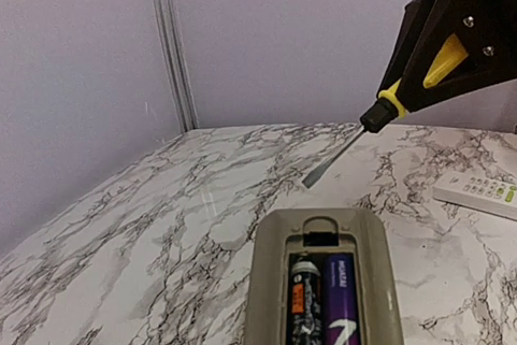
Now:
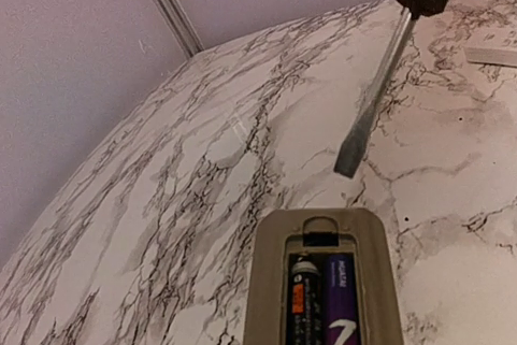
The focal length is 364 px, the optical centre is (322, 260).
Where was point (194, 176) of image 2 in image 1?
[198, 250]
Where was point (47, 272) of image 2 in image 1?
[37, 298]
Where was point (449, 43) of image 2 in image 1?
[421, 179]
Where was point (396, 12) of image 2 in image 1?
[377, 139]
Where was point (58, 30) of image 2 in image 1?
[82, 70]
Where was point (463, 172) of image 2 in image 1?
[422, 287]
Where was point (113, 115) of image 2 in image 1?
[107, 167]
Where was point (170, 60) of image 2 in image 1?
[167, 129]
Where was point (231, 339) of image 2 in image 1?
out of view
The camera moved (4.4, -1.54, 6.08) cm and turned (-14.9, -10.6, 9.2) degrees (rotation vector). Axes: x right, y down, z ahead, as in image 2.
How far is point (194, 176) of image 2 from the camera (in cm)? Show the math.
Same point in image 1: (198, 250)
Lens distortion: too large to triangulate
Depth by eye ~ 29.1 cm
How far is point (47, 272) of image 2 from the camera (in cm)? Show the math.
Same point in image 1: (37, 298)
Lens distortion: too large to triangulate
Depth by eye ~ 30.5 cm
